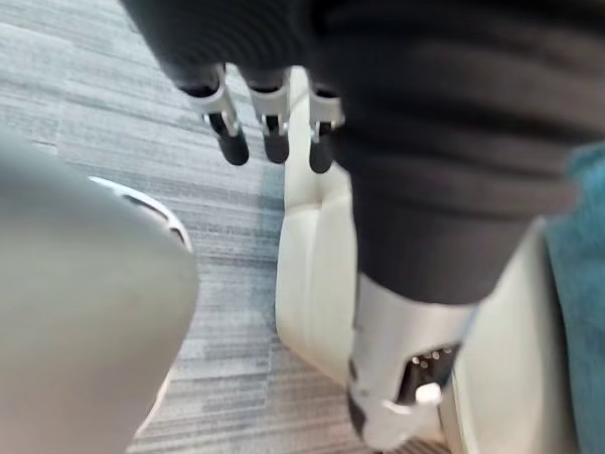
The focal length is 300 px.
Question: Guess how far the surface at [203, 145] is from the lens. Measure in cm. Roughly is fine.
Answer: 57 centimeters.

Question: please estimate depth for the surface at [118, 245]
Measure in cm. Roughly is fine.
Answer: 14 centimeters.

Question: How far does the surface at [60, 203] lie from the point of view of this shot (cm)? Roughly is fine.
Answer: 13 centimeters.

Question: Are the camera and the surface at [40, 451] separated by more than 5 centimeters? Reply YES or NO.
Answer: YES.

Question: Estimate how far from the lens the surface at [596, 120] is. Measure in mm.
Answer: 43 millimeters.

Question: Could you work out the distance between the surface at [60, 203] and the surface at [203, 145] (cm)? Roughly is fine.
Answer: 47 centimeters.

